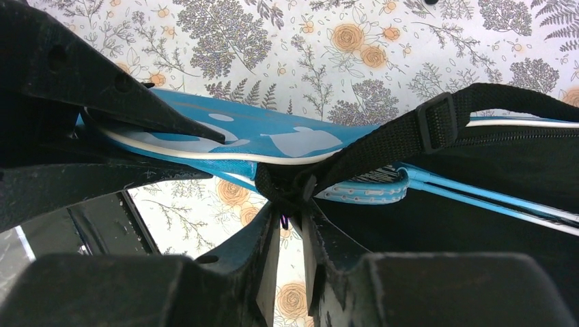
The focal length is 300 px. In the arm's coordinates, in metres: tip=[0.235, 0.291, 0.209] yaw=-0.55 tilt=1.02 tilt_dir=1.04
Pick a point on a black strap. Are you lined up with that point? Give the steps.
Black strap: pixel (437, 119)
Spot straight below the gripper: (290, 203)
Offset right in the picture ≈ 0.060 m
Offset up in the picture ≈ 0.032 m
Picture right, in the arm's axes = (cos(yaw), sin(yaw)) = (cos(-0.55), sin(-0.55)) = (0.853, -0.523)
Picture up, in the arm's axes = (-sin(yaw), cos(yaw)) = (0.523, 0.853)
Move = offset right * picture right + offset up * picture up = 0.060 * (0.853, -0.523) + 0.032 * (0.523, 0.853) = (0.068, -0.004) m
Target = tip + move = (0.235, 0.291) + (0.068, -0.004) = (0.303, 0.287) m
Distance to move = sqrt(0.068^2 + (-0.004)^2) = 0.068 m
Lined up (within 0.02 m)? 0.068 >= 0.02, so no
